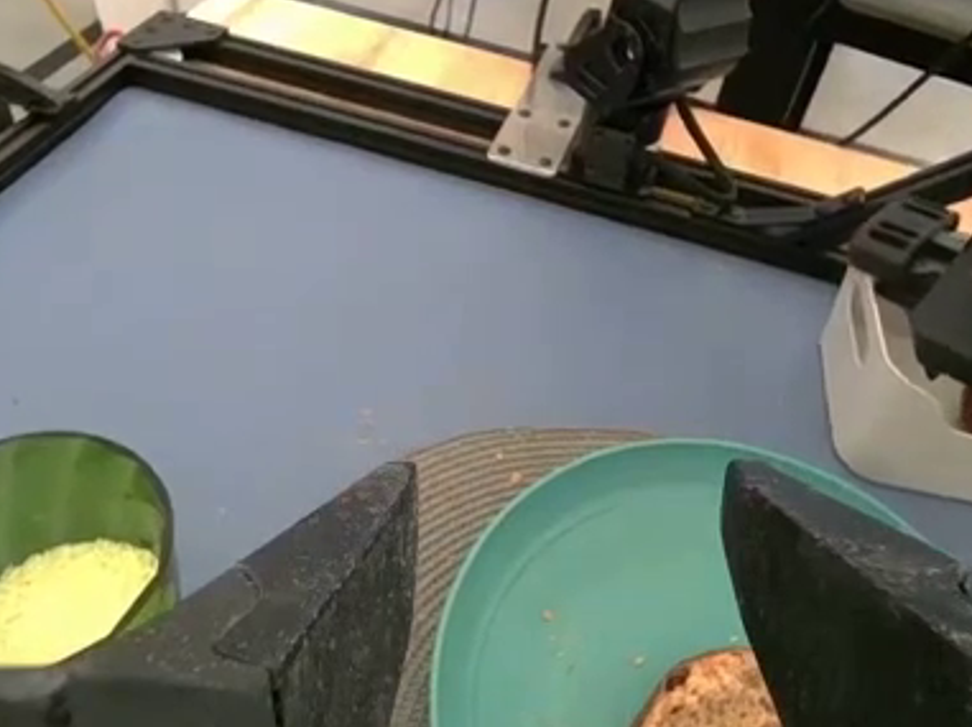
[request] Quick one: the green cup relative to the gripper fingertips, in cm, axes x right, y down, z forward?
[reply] (-17.3, 2.6, 18.3)
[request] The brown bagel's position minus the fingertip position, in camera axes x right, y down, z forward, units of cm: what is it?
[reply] (6.9, 12.0, 21.5)
